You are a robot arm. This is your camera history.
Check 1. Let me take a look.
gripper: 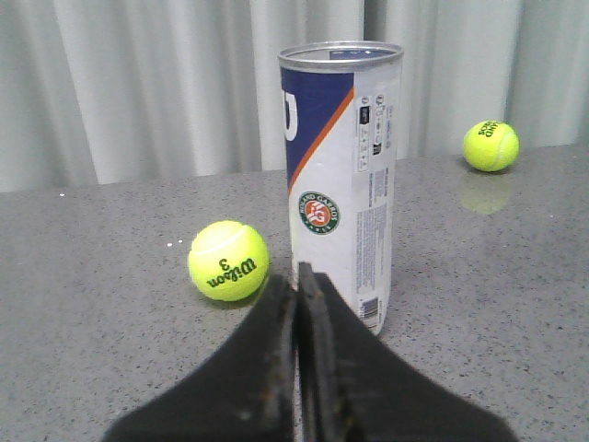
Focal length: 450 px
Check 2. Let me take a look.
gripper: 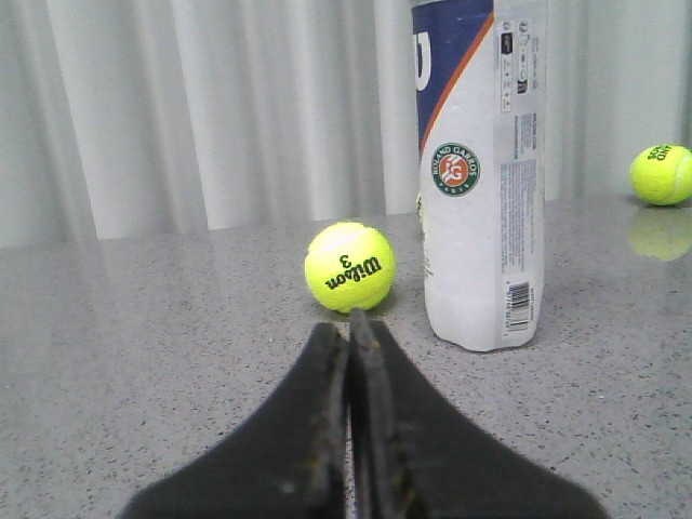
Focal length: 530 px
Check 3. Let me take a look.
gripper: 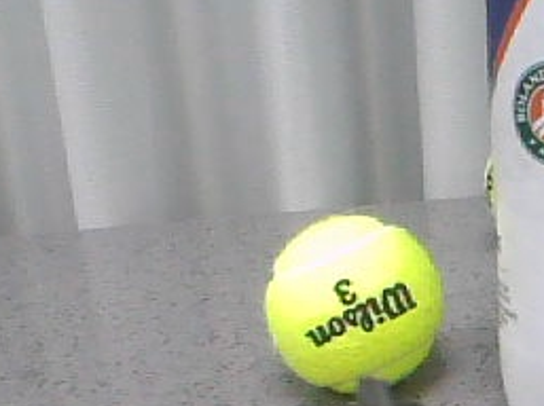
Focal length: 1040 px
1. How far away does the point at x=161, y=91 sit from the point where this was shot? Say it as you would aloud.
sixty-eight centimetres
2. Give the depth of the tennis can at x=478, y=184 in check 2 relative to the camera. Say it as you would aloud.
twenty-nine centimetres
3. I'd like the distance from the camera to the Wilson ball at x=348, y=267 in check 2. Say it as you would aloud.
thirty-seven centimetres
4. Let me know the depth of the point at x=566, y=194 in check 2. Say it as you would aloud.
sixty-eight centimetres
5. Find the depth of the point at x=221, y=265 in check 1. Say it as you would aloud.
thirty-six centimetres
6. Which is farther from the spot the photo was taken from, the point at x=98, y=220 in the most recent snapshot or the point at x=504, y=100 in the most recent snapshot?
the point at x=98, y=220 in the most recent snapshot
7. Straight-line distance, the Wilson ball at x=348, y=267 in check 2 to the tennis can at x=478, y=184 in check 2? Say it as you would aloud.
twelve centimetres
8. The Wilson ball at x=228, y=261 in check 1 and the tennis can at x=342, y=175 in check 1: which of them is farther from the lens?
the Wilson ball
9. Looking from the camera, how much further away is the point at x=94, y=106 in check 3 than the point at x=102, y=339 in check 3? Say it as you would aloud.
eighteen centimetres
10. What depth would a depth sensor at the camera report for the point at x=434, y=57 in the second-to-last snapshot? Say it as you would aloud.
twenty-eight centimetres
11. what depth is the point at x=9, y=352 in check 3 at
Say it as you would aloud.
forty-nine centimetres
